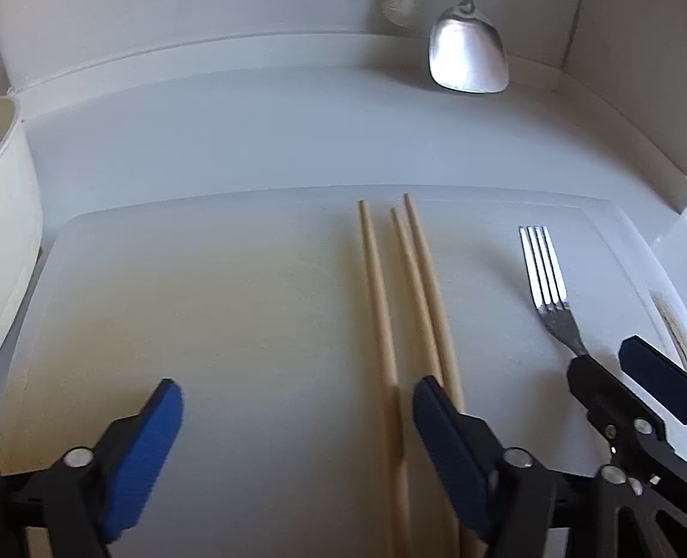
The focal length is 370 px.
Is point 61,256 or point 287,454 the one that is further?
point 61,256

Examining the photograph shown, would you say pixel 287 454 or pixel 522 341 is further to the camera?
pixel 522 341

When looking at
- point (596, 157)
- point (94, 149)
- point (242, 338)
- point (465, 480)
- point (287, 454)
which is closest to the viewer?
point (465, 480)

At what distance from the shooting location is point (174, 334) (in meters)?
0.13

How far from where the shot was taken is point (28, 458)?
0.293 feet

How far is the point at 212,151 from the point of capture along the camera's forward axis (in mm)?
231

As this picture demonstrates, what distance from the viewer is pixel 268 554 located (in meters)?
0.09

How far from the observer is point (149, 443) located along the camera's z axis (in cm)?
7.7

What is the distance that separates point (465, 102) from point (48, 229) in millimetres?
377

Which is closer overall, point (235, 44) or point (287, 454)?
point (287, 454)

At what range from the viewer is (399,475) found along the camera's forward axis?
10.8 centimetres

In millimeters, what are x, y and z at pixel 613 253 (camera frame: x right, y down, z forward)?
(180, -18, 195)

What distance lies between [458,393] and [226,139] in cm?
22.3

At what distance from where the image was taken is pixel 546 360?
141 millimetres

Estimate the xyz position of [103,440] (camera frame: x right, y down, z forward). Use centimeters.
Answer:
(-5.6, 3.9, 6.8)

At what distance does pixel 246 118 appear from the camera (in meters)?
0.26

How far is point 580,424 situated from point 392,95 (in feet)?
1.01

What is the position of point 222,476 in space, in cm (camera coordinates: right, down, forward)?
(-3.8, 6.4, 10.2)

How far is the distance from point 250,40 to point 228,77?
51mm

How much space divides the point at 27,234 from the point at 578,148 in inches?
18.24

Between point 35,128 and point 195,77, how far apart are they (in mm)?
193

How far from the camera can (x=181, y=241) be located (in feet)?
0.54

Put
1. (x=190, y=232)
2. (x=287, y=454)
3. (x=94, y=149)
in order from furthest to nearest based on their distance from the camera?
(x=94, y=149), (x=190, y=232), (x=287, y=454)
